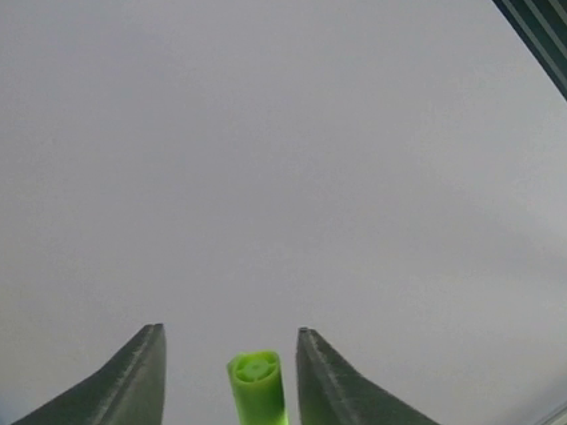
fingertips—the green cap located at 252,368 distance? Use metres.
The green cap located at 252,368 is 0.014 m away.

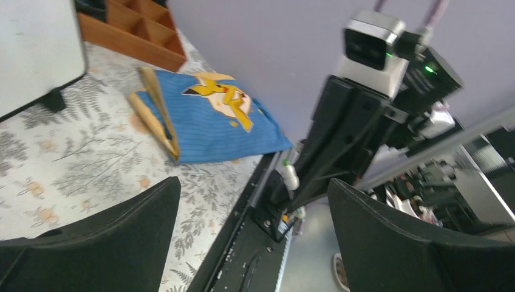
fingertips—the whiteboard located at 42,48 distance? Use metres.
The whiteboard located at 42,48 is 0.341 m away.

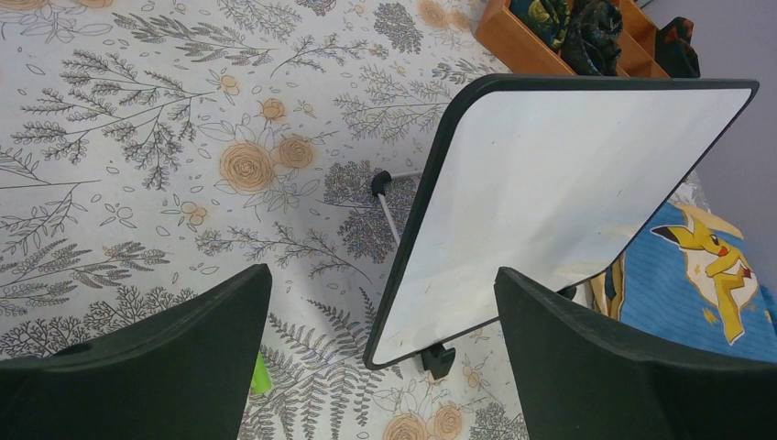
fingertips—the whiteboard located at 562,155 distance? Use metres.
The whiteboard located at 562,155 is 0.123 m away.

